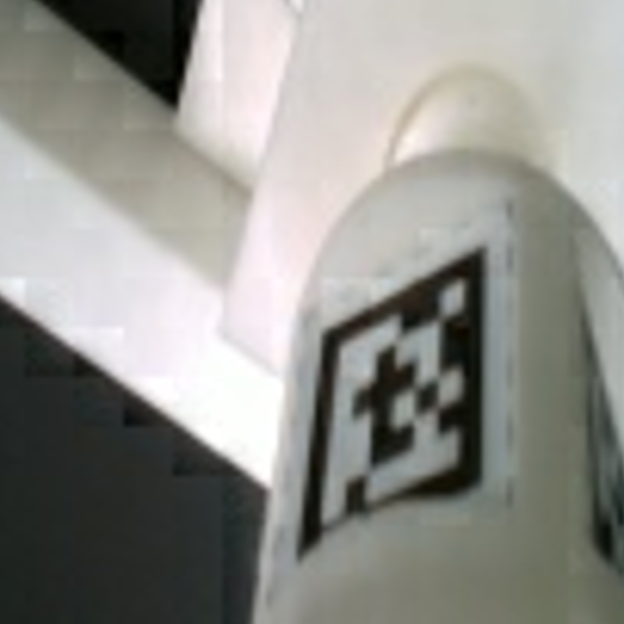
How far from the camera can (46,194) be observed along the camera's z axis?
0.17 metres

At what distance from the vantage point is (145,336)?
0.17 meters

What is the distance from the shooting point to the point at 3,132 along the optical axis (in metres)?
0.16

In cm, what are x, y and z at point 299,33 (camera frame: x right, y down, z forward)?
(-0.2, -2.2, 13.6)

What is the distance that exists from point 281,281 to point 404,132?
0.02 meters

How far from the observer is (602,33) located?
0.435ft

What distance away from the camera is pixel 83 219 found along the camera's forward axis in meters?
0.17

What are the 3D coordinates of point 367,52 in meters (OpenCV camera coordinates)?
(0.008, -0.020, 0.137)

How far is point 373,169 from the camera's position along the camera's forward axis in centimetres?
14.2

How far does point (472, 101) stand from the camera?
134 millimetres

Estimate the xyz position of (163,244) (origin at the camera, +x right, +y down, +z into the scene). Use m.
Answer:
(-0.025, -0.007, 0.170)

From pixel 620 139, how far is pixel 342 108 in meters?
0.04

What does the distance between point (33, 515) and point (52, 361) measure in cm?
2.6

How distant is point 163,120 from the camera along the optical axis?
18.8 cm

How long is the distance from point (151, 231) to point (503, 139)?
0.07 metres

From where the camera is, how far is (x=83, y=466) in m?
0.23

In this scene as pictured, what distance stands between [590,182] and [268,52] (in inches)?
2.78

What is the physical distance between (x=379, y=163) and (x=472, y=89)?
15 millimetres
